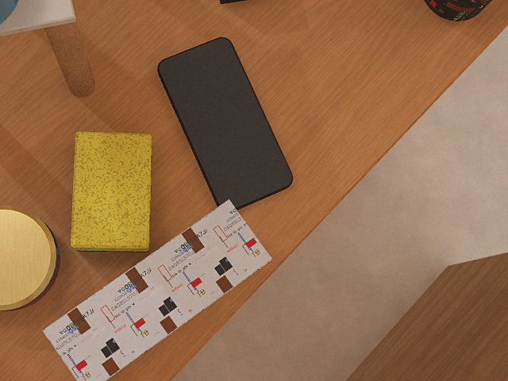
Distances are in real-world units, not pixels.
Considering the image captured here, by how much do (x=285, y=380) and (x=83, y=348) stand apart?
3.207 ft

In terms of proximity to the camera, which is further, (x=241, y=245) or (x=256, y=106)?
(x=256, y=106)

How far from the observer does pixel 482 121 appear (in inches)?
65.26

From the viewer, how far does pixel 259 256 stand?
62.6 centimetres

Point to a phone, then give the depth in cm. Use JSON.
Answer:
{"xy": [225, 124], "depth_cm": 71.9}

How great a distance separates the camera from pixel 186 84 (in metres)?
0.72

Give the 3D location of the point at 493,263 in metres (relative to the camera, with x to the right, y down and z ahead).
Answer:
(0.393, 0.119, 1.339)

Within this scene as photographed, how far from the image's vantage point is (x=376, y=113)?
0.74 m

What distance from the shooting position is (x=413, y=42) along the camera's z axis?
75.9 cm

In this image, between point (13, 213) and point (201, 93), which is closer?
point (13, 213)

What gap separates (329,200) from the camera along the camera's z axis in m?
0.73

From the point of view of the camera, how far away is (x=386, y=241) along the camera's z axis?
1595mm

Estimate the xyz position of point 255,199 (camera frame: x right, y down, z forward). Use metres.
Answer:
(0.001, 0.008, 0.711)

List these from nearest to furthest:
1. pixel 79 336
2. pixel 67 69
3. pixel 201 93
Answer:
pixel 79 336
pixel 67 69
pixel 201 93

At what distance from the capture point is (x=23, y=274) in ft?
2.14

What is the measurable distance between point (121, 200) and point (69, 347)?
131 millimetres

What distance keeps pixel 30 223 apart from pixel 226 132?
184mm

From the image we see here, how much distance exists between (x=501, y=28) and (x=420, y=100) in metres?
0.11
